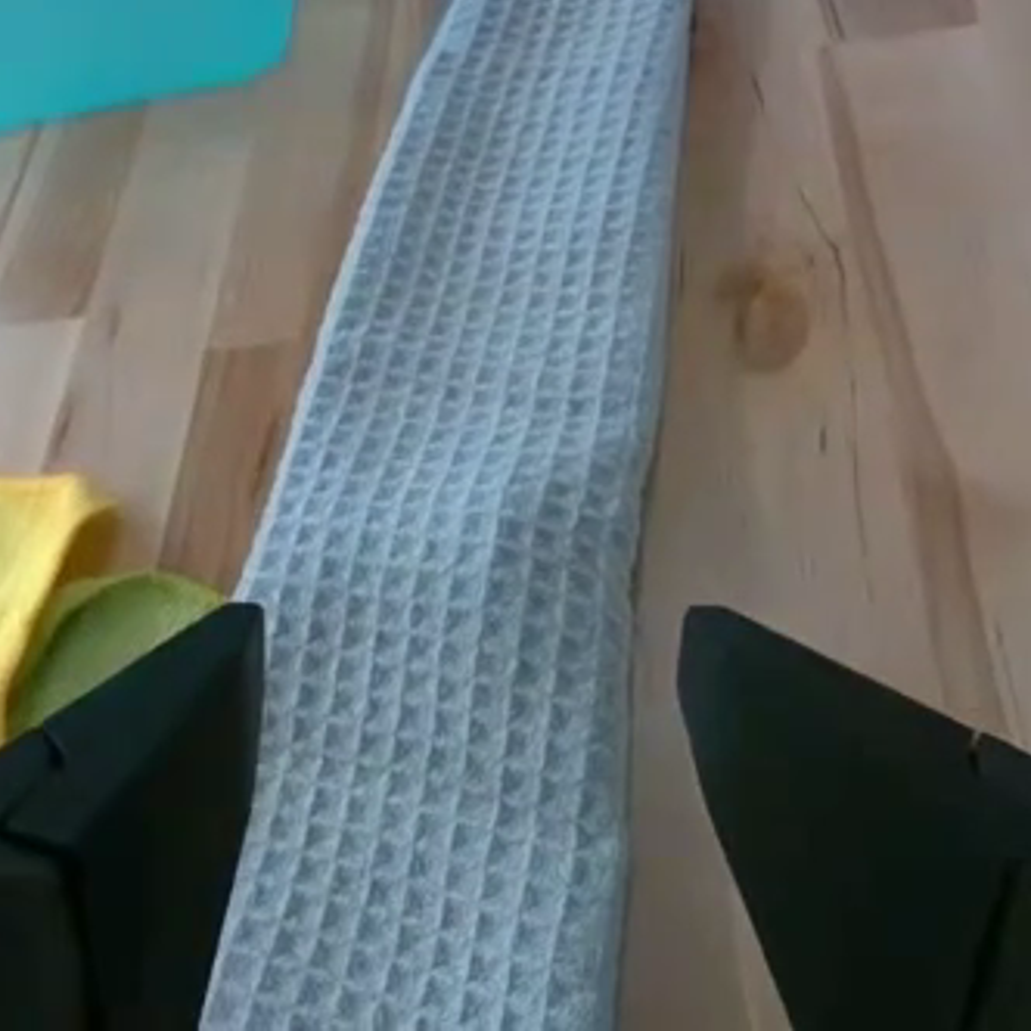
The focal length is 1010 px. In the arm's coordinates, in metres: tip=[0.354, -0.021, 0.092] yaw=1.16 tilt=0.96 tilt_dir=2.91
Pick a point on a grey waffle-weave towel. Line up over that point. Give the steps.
Grey waffle-weave towel: pixel (430, 895)
Spot straight below the gripper: (581, 852)
Error right in the image ≈ -0.027 m
Error up in the image ≈ -0.006 m
Image right, in the arm's axes = (cos(yaw), sin(yaw)) = (cos(1.16), sin(1.16)) = (0.399, 0.917)
Image up, in the arm's axes = (-sin(yaw), cos(yaw)) = (-0.917, 0.399)
Move = error right · image right + error up · image up = -0.027 · (0.399, 0.917) + (-0.006) · (-0.917, 0.399) = (-0.005, -0.027) m
Goal = tip + move = (0.354, -0.021) + (-0.005, -0.027) = (0.349, -0.048) m
Length of the move = √((-0.005)² + (-0.027)²) = 0.027 m
Lined up already (within 0.02 m)? 0.027 ≥ 0.02, so no
